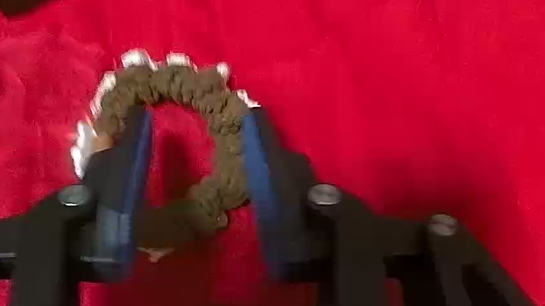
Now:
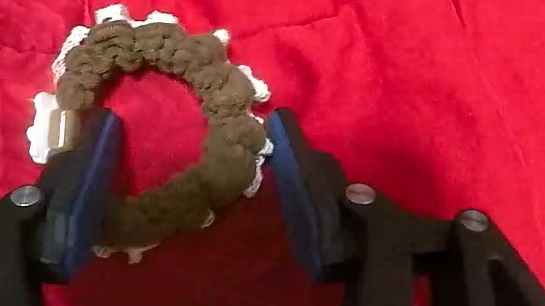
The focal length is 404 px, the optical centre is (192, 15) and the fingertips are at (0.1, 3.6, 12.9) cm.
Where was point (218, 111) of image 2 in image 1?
[220, 131]
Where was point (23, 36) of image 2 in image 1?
[61, 85]
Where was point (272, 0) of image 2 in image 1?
[268, 34]
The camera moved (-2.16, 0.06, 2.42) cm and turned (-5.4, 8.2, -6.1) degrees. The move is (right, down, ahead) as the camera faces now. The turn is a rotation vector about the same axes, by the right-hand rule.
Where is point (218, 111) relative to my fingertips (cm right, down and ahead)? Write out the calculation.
Same point in image 1: (220, 131)
Lens distortion: small
Corrected for the turn = (220, 131) rotated by (5.4, -8.2, 6.1) degrees = (152, 90)
Disparity in x = 152 - 218 = -66 px
Pixels from centre = 152 - 192 = -40 px
Depth = (focal length * move right - pixels from centre * move ahead) / disparity = (404 * (-2.16) - (-40) * 2.42) / (-66) = (-872.64 - (-96.8)) / (-66) = -775.84 / (-66) = 11.8 cm
Right of the camera = (x - centre x) * depth / focal length = (218 - 192) * 11.8 / 404 = 0.8 cm
Down from the camera = (y - centre y) * depth / focal length = (111 - 15) * 11.8 / 404 = 2.8 cm
Offset = (right, down, depth) - fingertips = (0.8, 2.8, 11.8) - (0.1, 3.6, 12.9) = (0.7, -0.8, -1.1) cm
Would the fingertips close on that exact spot? maybe
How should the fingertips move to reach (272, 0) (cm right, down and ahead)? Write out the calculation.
Same point in image 1: (268, 34)
Lens distortion: small
Corrected for the turn = (268, 34) rotated by (5.4, -8.2, 6.1) degrees = (209, 1)
Disparity in x = 209 - 272 = -63 px
Pixels from centre = 209 - 192 = 17 px
Depth = (focal length * move right - pixels from centre * move ahead) / disparity = (404 * (-2.16) - 17 * 2.42) / (-63) = (-872.64 - 41.14) / (-63) = -913.78 / (-63) = 14.5 cm
Right of the camera = (x - centre x) * depth / focal length = (272 - 192) * 14.5 / 404 = 2.9 cm
Down from the camera = (y - centre y) * depth / focal length = (0 - 15) * 14.5 / 404 = -0.5 cm
Offset = (right, down, depth) - fingertips = (2.9, -0.5, 14.5) - (0.1, 3.6, 12.9) = (2.8, -4.1, 1.6) cm
Would the fingertips close on that exact spot? no
